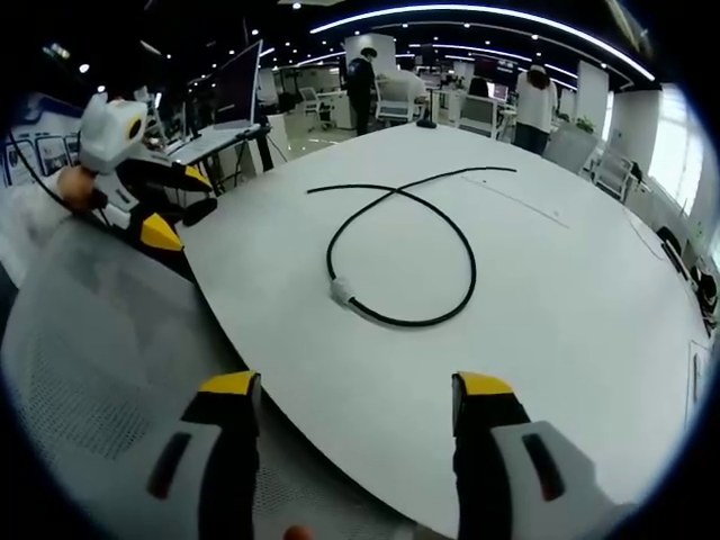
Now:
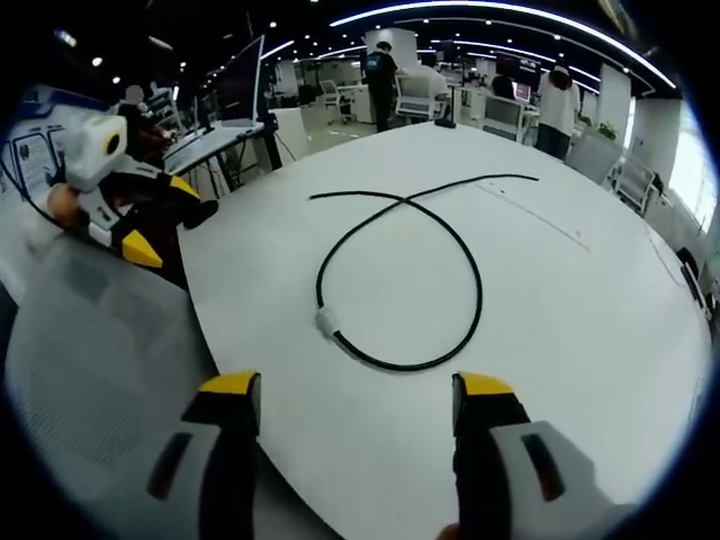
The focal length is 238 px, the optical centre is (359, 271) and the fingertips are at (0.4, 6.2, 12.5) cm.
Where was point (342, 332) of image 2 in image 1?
[356, 298]
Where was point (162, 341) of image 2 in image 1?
[168, 331]
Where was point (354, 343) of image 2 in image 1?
[367, 308]
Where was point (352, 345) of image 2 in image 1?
[366, 308]
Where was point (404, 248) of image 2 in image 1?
[401, 229]
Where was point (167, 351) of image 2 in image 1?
[173, 341]
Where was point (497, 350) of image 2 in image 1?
[491, 321]
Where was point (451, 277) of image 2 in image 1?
[446, 252]
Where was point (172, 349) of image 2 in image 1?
[179, 338]
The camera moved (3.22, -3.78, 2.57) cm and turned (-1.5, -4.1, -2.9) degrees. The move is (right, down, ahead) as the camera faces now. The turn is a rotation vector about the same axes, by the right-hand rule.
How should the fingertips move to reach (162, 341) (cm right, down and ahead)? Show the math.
In image 1: (168, 331)
Lens distortion: too large to triangulate
Depth by eye ≈ 20.3 cm
Right of the camera ≈ -23.8 cm
Down from the camera ≈ 8.5 cm
Offset = (right, down, depth) − fingertips = (-23.8, 8.5, 20.3) − (0.4, 6.2, 12.5) = (-24.2, 2.3, 7.8) cm
Is that point where the fingertips would close? no
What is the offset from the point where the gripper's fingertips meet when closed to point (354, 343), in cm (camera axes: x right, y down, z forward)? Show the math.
In image 1: (367, 308)
Lens distortion: too large to triangulate
Depth by eye ≈ 24.0 cm
Right of the camera ≈ -0.5 cm
Down from the camera ≈ 7.6 cm
Offset = (right, down, depth) − fingertips = (-0.5, 7.6, 24.0) − (0.4, 6.2, 12.5) = (-0.9, 1.4, 11.5) cm
Is that point where the fingertips would close? no
